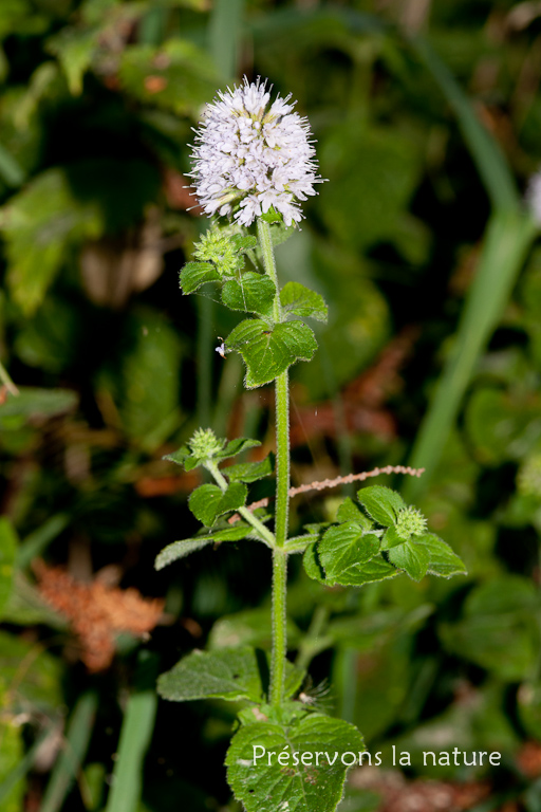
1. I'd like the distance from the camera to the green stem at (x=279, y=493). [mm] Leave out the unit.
244
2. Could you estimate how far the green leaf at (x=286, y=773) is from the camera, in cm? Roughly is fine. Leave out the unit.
24
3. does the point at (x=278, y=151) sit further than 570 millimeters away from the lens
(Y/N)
N
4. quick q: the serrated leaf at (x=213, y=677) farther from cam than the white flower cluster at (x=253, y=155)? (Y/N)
Y
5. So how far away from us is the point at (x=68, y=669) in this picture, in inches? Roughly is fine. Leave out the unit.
15
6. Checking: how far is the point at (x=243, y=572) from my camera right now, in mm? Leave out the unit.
365
